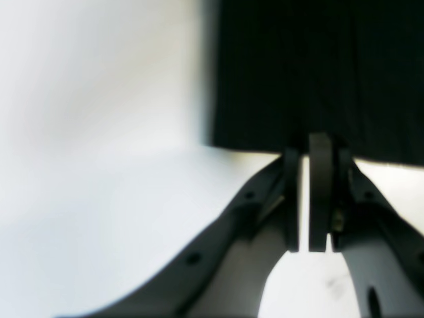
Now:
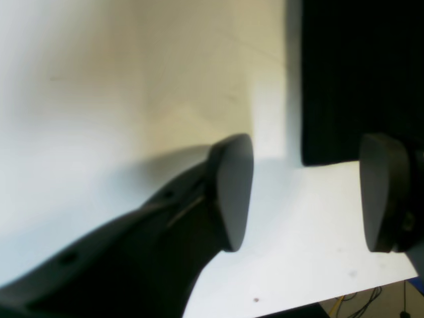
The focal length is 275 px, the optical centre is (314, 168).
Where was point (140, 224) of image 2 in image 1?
on the gripper
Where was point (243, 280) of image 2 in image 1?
out of view
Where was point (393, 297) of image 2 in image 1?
out of view
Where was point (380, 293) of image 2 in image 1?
out of view
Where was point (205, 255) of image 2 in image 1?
on the gripper
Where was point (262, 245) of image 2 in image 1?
out of view
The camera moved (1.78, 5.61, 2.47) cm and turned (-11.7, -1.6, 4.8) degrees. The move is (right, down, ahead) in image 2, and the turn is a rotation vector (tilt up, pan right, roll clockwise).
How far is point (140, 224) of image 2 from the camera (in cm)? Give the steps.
In image 1: it moves with the camera, so can't triangulate
Depth by eye ≈ 6.3 cm
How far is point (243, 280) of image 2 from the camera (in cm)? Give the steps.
In image 1: out of view, so can't triangulate
Depth by eye ≈ 13.1 cm
